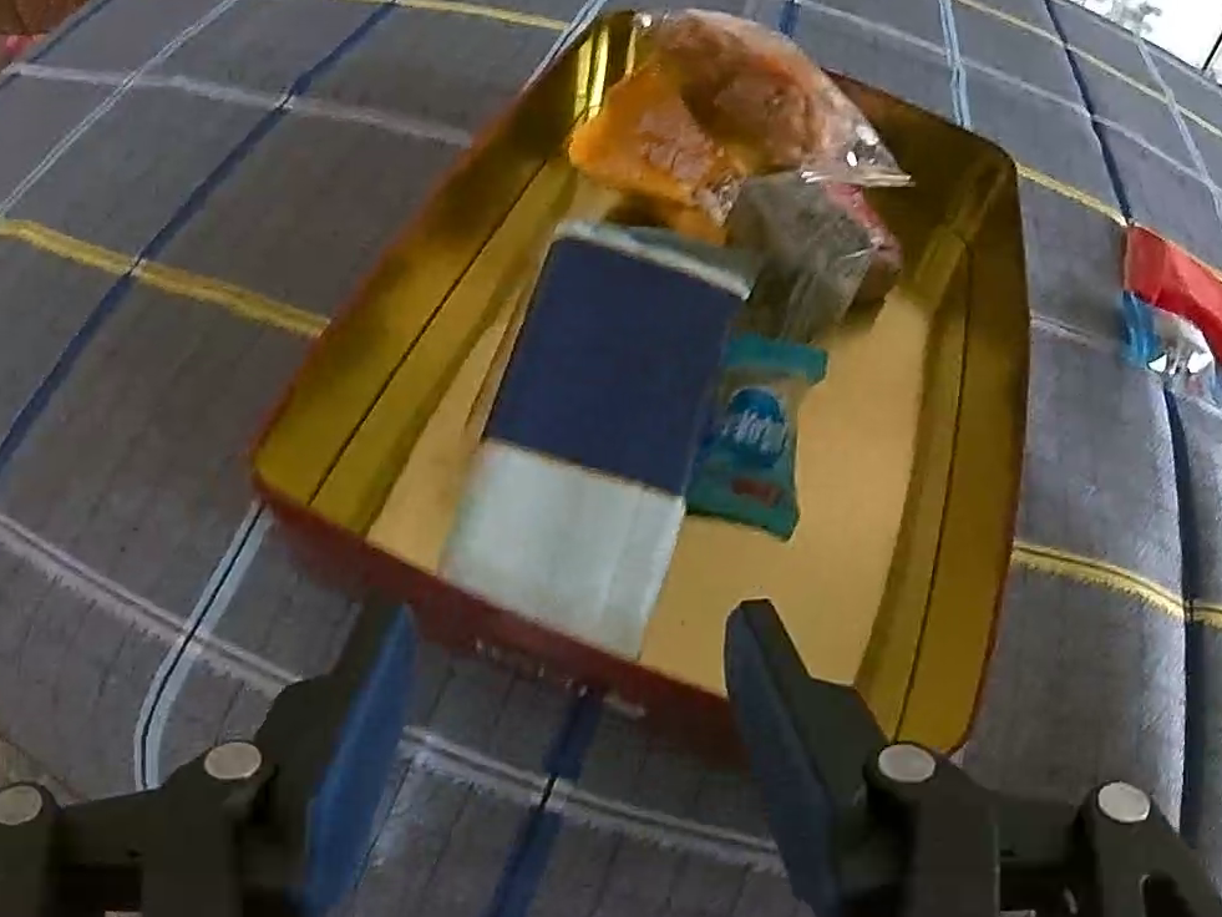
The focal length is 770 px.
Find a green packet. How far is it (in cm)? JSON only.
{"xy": [744, 480], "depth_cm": 20.7}
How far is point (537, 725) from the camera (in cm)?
18.1
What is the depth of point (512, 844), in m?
0.16
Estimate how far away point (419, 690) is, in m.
0.18
